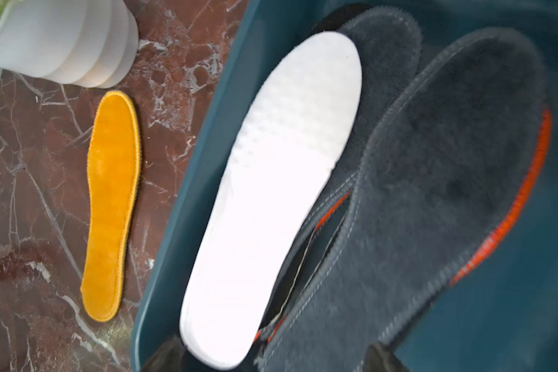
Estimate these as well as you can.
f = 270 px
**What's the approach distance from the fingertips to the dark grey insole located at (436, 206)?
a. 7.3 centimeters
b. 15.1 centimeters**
a.

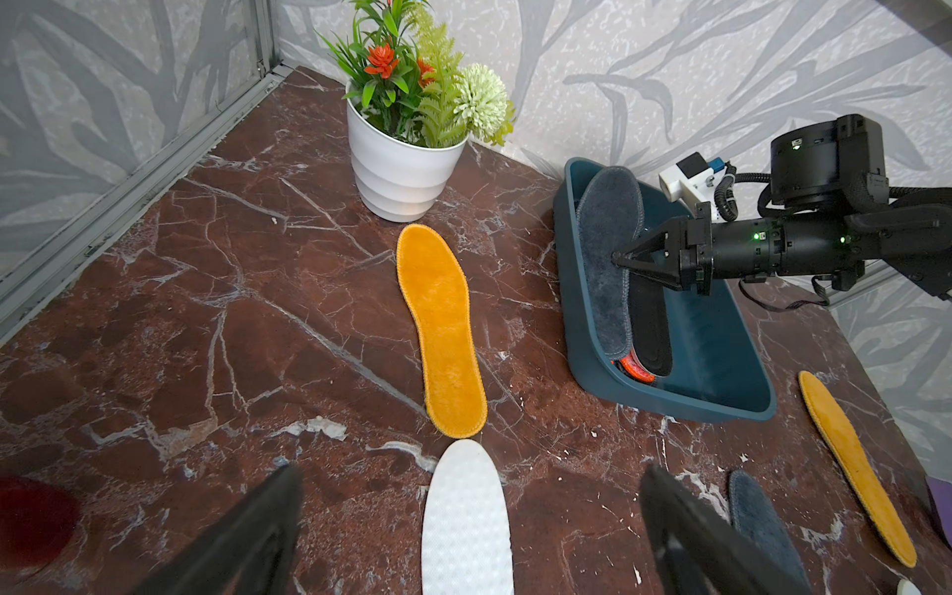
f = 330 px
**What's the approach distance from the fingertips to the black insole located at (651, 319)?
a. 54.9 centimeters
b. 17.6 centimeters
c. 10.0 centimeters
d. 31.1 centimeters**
d.

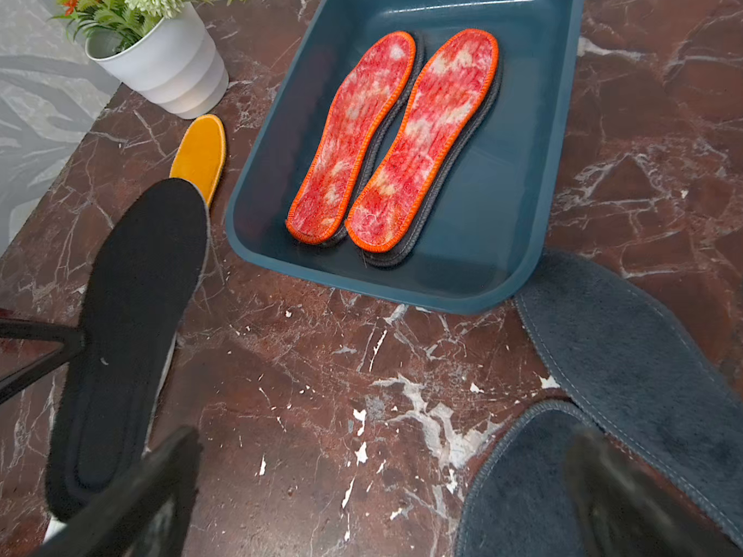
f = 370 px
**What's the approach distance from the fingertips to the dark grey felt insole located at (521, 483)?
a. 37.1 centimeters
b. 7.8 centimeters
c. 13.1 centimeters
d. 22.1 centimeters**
b.

